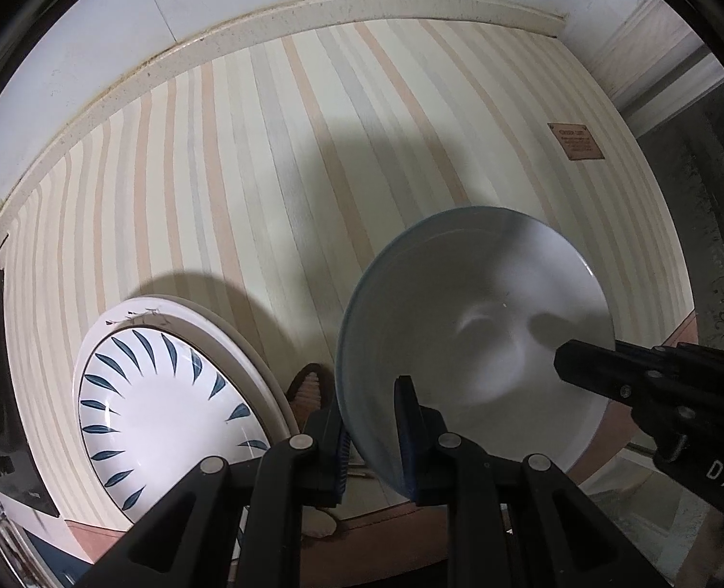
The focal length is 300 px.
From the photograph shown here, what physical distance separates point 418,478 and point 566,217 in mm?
263

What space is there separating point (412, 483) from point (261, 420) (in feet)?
0.38

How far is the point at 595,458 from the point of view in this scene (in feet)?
0.65

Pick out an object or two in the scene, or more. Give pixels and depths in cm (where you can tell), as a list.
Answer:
- striped tablecloth (322, 174): 21.5 cm
- white wall (105, 30)

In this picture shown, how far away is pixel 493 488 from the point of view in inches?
2.07

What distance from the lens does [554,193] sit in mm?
222

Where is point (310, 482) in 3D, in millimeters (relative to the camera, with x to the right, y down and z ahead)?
(-14, 47, 63)

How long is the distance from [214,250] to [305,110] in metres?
0.14

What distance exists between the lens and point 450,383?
147 millimetres

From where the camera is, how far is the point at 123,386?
0.17 m

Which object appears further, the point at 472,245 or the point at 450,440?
the point at 472,245

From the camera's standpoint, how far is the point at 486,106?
23.0 cm

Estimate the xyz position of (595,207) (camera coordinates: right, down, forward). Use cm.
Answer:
(23.8, -9.3, 22.4)

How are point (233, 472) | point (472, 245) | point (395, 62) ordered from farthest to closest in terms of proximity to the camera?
point (395, 62) → point (472, 245) → point (233, 472)

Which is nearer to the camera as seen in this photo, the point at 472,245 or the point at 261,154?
the point at 472,245

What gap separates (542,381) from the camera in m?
0.12

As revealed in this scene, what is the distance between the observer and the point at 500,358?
140mm

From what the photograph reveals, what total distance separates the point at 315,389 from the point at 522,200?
22.7 cm
